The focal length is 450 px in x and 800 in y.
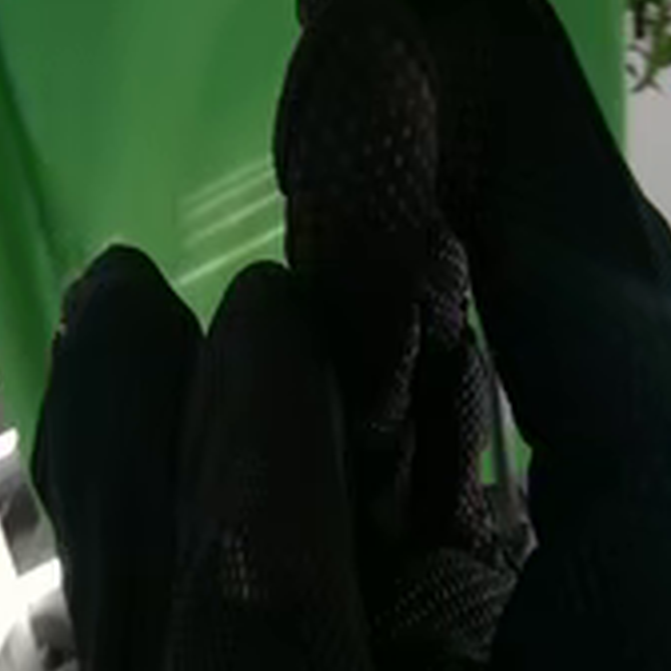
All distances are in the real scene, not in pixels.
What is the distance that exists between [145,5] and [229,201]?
35.8cm

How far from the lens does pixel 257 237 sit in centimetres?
128.7

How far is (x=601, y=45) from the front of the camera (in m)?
1.29

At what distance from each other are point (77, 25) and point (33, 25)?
119mm

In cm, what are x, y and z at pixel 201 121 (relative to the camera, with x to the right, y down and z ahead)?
(-36.6, -32.8, 119.0)

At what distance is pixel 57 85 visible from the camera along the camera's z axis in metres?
1.14

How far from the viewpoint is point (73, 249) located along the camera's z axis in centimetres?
123.2

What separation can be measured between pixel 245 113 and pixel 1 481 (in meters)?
3.27

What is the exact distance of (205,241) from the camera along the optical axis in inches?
49.88

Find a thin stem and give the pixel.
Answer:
(497, 425)

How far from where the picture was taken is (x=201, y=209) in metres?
1.25

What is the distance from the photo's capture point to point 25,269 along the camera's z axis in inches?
48.30

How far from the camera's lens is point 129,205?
1224mm

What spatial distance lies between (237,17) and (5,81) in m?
0.64

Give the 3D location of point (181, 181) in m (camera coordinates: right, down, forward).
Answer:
(-0.431, -0.242, 1.222)
